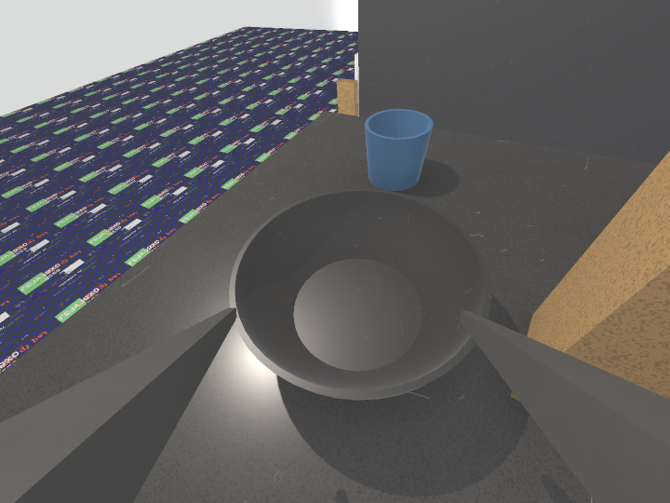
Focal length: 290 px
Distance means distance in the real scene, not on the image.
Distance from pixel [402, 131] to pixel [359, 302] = 9.7 inches
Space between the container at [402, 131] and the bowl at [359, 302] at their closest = 3.3 inches
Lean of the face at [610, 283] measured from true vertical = 0 degrees
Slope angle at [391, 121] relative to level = 86 degrees
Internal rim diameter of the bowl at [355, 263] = 6.9 inches
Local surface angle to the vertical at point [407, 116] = 4 degrees
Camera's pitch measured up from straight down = 42 degrees
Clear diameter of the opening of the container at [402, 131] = 2.8 inches
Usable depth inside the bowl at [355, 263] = 2.3 inches
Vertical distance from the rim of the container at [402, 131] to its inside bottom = 2.8 inches
